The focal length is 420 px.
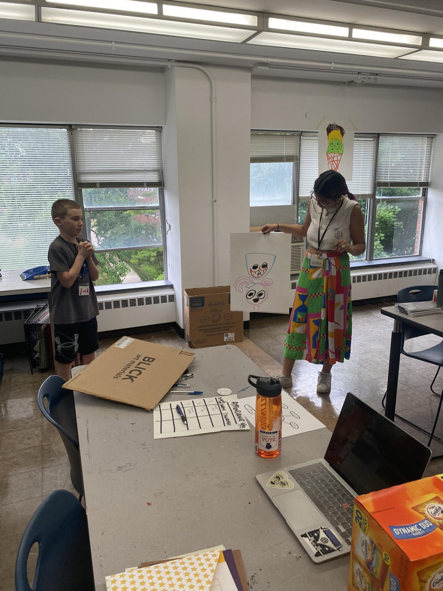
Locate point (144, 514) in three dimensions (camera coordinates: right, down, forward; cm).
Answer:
(-19, 54, 103)

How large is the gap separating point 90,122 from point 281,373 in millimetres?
2947

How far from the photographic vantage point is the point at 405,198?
19.1 ft

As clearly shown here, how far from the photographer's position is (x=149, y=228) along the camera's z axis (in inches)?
184

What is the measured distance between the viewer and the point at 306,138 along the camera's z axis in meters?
5.04

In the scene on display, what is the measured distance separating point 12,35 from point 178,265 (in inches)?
91.6

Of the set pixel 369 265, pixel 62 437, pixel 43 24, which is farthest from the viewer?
pixel 369 265

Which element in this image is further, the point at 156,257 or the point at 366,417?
the point at 156,257

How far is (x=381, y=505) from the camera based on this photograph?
0.76m

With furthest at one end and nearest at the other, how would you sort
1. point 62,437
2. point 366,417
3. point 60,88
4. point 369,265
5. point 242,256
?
point 369,265
point 60,88
point 242,256
point 62,437
point 366,417

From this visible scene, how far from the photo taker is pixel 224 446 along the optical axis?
130 centimetres

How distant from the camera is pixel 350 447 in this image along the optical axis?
3.80ft

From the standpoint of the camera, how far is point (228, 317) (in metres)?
4.20

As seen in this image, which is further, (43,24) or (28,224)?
(28,224)

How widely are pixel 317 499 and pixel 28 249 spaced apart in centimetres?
396

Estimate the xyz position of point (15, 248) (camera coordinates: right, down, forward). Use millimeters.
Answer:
(-2054, -468, 4184)

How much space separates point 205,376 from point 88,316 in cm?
137

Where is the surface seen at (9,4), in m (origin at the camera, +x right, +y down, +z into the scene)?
(-1.21, -1.67, 2.40)

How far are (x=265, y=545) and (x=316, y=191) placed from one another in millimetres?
2215

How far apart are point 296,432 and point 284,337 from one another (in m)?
3.16

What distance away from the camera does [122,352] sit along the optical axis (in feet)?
6.04

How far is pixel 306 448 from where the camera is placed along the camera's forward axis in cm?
129

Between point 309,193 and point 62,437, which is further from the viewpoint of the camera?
point 309,193
